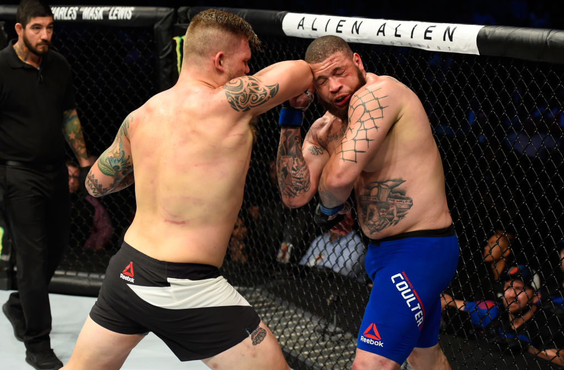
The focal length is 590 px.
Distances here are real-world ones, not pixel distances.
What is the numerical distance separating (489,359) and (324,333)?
78 cm

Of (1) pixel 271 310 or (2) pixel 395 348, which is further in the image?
(1) pixel 271 310

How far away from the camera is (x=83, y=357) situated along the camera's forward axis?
1.65 metres

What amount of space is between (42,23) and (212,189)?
1.65 m

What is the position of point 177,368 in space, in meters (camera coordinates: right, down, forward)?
(-0.48, 0.84, 2.70)

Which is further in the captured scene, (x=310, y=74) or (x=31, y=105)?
(x=31, y=105)

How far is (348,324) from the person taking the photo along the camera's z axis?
2.97 meters

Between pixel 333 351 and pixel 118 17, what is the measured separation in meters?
2.14

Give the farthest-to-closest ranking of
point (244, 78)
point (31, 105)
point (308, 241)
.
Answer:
point (308, 241) > point (31, 105) > point (244, 78)

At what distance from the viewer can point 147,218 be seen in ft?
5.50

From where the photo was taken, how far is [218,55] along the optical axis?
168 cm

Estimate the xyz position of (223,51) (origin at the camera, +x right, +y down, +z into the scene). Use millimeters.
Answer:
(-168, -382, 1688)

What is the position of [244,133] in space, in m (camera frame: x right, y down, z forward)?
(-0.10, -0.14, 1.64)

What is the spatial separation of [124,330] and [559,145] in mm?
3052

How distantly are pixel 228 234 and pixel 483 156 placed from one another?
1.31 m

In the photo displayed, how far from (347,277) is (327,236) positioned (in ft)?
1.60

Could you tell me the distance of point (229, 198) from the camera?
1.64 metres

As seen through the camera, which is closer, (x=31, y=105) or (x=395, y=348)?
(x=395, y=348)

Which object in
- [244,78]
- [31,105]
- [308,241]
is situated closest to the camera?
[244,78]

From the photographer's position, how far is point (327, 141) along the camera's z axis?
212cm

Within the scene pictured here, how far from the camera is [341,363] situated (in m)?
2.71

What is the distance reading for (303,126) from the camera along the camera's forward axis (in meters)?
3.83

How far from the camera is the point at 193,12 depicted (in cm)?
314
